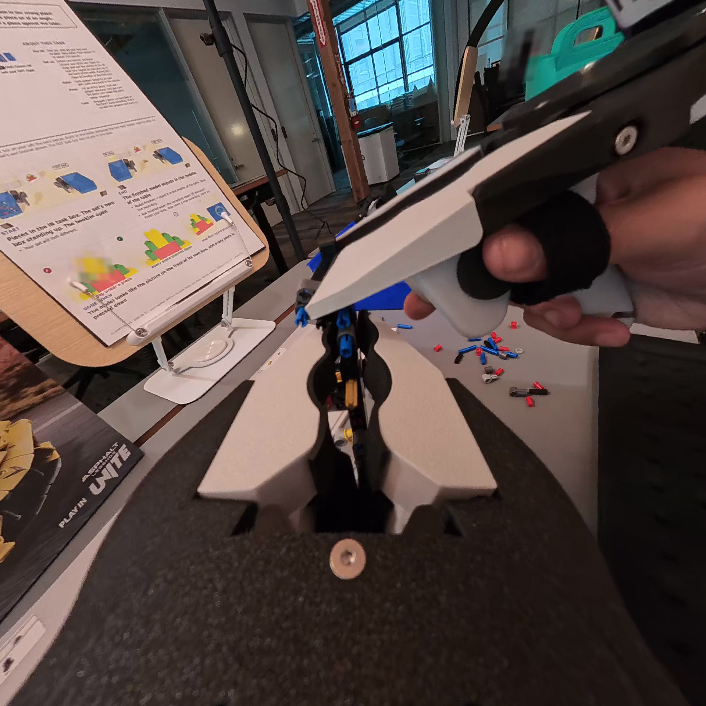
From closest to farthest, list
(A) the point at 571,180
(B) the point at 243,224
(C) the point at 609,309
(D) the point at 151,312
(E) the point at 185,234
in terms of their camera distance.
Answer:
(A) the point at 571,180 < (C) the point at 609,309 < (D) the point at 151,312 < (E) the point at 185,234 < (B) the point at 243,224

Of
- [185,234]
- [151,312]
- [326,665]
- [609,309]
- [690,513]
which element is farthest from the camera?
[185,234]

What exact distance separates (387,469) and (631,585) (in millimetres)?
211

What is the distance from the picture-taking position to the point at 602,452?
235 millimetres

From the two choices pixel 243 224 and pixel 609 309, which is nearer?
pixel 609 309

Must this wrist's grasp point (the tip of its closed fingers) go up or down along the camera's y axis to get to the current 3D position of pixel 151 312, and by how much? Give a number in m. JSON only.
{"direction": "up", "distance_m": 0.040}

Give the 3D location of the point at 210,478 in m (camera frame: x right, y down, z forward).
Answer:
(-0.032, 0.028, 0.066)

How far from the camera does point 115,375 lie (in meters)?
2.13

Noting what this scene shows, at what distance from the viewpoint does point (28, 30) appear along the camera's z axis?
14.65 inches

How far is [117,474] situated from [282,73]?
20.263ft

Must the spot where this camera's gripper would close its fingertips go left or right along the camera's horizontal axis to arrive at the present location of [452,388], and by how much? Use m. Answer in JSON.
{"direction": "right", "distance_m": 0.031}

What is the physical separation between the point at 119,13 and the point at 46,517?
15.887 feet

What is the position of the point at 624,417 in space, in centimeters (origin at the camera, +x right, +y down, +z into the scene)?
(22.5, 5.3, 24.5)

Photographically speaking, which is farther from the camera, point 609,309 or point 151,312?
point 151,312

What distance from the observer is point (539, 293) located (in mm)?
107

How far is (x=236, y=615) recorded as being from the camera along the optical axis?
0.142ft

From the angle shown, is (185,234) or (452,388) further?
(185,234)

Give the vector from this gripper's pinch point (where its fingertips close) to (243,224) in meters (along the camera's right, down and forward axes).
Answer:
(-0.186, -0.205, 0.353)

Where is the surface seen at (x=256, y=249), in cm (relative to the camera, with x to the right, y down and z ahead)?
(-16.7, -17.8, 51.0)

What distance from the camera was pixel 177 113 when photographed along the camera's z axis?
3.58 m

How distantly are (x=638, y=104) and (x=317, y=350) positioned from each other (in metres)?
0.11

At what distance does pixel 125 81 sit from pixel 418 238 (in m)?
0.60

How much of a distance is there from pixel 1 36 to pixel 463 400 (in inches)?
25.86

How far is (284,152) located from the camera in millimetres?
4699

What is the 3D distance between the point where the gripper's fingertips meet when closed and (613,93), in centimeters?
11.8

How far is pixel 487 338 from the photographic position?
0.39m

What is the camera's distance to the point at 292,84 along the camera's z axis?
185.74 inches
